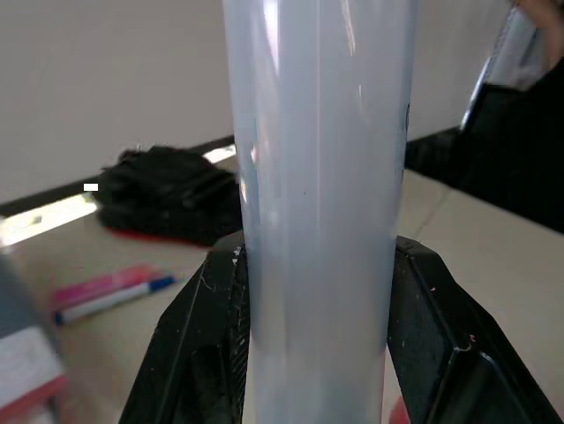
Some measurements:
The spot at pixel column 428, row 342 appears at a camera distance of 2.6 inches.
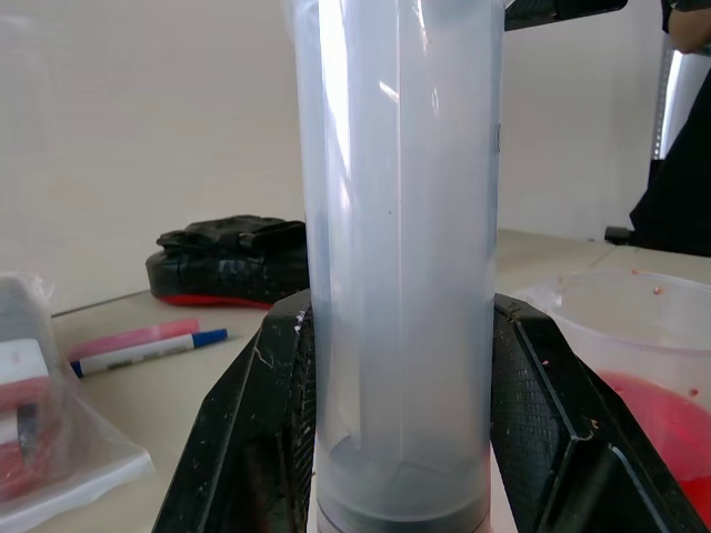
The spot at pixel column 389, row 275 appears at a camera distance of 2.8 inches.
